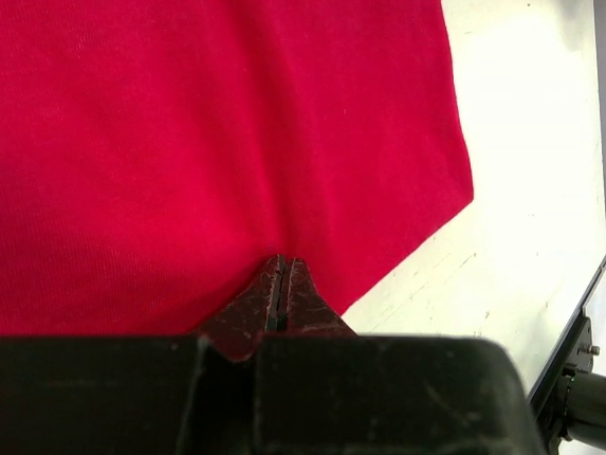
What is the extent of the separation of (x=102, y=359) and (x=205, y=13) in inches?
4.78

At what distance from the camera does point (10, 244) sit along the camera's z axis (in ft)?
0.317

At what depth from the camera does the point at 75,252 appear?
4.14 inches

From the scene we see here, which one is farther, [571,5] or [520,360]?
[571,5]

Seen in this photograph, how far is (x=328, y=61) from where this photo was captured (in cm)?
16.5

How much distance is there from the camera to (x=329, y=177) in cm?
16.4

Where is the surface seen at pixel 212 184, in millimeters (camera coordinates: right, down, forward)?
(-29, -14, 133)

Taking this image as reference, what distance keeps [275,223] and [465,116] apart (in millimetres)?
164

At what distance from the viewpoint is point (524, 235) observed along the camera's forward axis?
1.070 ft

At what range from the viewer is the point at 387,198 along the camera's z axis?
19.2 cm

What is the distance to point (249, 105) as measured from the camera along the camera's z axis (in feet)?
0.459

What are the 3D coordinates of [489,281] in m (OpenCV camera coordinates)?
(0.129, 0.038, 0.287)

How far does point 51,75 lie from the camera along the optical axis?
0.329ft

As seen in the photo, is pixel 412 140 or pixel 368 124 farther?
pixel 412 140

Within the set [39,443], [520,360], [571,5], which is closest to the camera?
[39,443]

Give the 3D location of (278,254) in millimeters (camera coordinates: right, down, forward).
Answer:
(-9, 9, 147)

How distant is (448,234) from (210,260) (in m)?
0.161

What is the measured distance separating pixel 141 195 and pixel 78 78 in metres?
0.034

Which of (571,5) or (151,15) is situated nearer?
(151,15)

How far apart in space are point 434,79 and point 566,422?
1.120ft

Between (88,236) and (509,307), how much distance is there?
302mm

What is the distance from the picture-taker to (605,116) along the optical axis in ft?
1.682

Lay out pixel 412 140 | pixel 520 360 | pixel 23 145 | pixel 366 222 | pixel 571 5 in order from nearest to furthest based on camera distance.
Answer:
1. pixel 23 145
2. pixel 366 222
3. pixel 412 140
4. pixel 520 360
5. pixel 571 5
